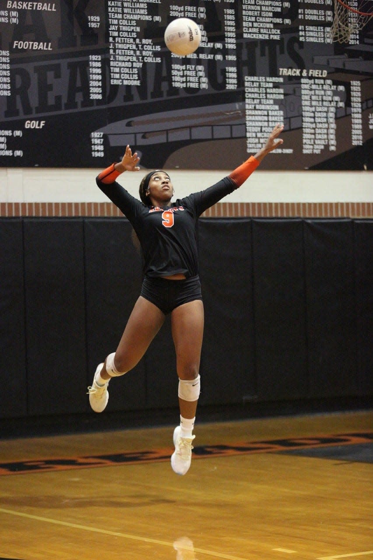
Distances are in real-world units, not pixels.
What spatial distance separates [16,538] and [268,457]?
20.2 feet

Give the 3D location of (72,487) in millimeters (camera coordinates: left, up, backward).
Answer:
(905, -1655, -13024)

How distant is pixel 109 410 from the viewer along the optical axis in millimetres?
19268

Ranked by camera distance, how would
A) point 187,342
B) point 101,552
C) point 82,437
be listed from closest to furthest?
point 101,552, point 187,342, point 82,437

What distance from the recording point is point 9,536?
9.74 meters

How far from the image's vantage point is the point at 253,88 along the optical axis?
20.6 m

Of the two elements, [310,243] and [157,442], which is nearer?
[157,442]

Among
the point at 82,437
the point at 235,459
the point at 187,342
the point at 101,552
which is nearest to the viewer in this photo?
the point at 101,552

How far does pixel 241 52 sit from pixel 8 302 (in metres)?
4.64

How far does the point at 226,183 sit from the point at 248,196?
9.47 metres

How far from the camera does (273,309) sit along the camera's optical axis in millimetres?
20794

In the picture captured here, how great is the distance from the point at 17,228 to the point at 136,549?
9.68 m

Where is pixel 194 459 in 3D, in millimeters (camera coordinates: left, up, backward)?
(-77, -1702, -15482)

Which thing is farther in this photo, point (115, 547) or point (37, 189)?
point (37, 189)

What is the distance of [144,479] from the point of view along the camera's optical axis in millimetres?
13655

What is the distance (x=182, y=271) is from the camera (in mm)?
10991

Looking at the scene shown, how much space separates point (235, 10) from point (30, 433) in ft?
19.4

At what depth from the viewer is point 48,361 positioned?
18.6 m

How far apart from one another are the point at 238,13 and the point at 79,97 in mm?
2700

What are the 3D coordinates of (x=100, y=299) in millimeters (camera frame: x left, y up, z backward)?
(1016, -229, -19209)

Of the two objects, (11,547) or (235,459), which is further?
(235,459)

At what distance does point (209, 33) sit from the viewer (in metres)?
20.1

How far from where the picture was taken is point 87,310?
19.1 meters
